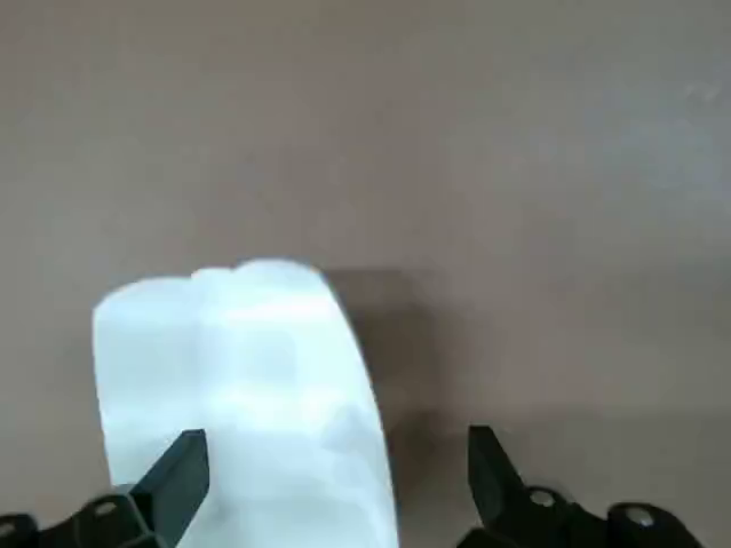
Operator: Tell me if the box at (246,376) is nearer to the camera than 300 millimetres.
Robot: yes
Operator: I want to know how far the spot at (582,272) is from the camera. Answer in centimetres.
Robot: about 16.7 centimetres
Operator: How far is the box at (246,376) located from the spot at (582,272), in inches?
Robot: about 5.1 inches
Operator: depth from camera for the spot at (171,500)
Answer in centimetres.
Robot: about 11.4 centimetres
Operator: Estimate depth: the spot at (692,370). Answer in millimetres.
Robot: about 161 millimetres
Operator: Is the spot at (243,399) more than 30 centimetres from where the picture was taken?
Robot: no
